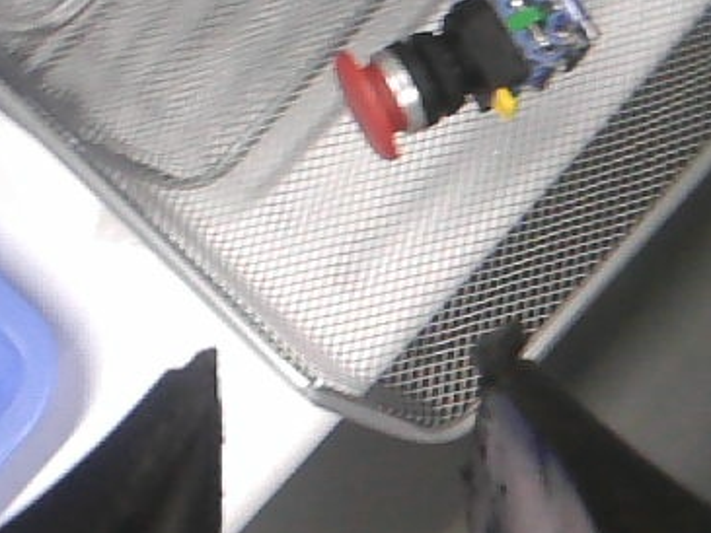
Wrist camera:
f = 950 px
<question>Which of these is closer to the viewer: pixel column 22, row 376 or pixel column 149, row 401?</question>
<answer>pixel column 149, row 401</answer>
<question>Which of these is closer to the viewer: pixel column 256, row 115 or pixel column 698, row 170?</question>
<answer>pixel column 698, row 170</answer>
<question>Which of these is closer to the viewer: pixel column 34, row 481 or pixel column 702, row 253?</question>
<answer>pixel column 34, row 481</answer>
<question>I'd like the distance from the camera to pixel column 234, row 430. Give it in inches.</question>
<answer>15.7</answer>
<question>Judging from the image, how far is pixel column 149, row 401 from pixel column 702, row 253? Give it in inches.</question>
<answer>43.2</answer>
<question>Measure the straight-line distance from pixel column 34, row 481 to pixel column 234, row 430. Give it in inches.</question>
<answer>3.3</answer>
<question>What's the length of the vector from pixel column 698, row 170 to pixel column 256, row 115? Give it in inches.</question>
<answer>7.6</answer>
